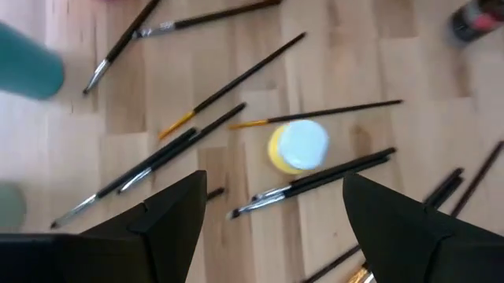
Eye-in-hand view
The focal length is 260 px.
To bring the small paint bottle located at 298,145 toward the teal bottle located at 32,71, should the gripper drag it leftward in the image? -> yes
Which side of the small paint bottle located at 298,145, left or right from the camera's view, is nearer to the teal bottle located at 32,71 for a hand to reach in? -> left
Does the teal bottle located at 32,71 miss out on being the more distant of it and the small paint bottle located at 298,145 from the lens? -> no
If you read the image row by row starting at the top edge, which of the teal bottle located at 32,71 or the small paint bottle located at 298,145 comes up first? -> the teal bottle
